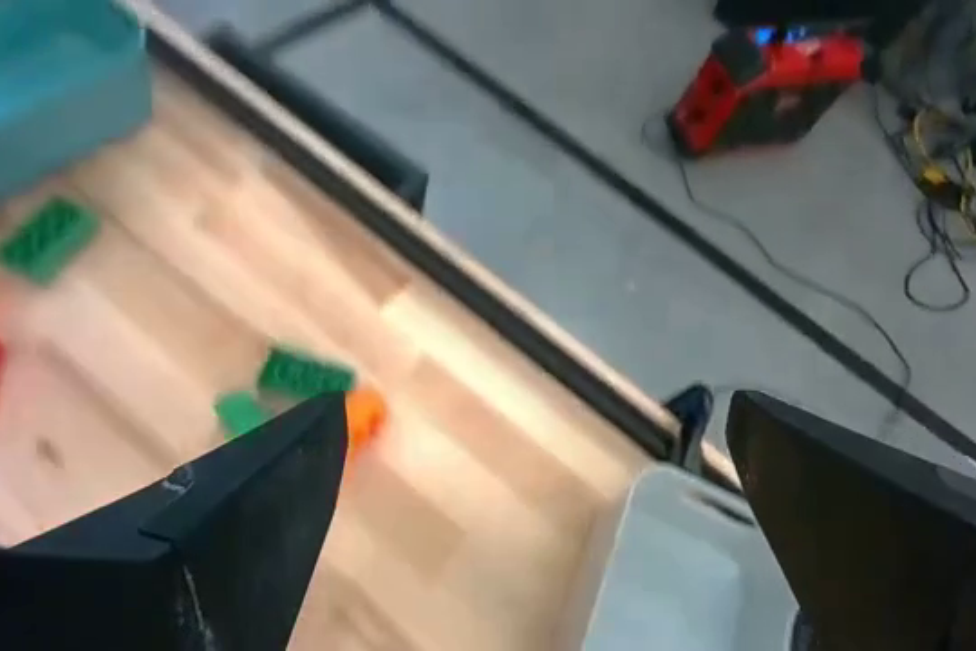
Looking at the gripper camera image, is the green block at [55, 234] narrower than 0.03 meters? no
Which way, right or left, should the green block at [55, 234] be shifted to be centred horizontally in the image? right
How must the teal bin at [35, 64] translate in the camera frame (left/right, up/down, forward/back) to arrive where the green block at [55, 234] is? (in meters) right 0.079 meters, down 0.161 meters, back 0.081 meters
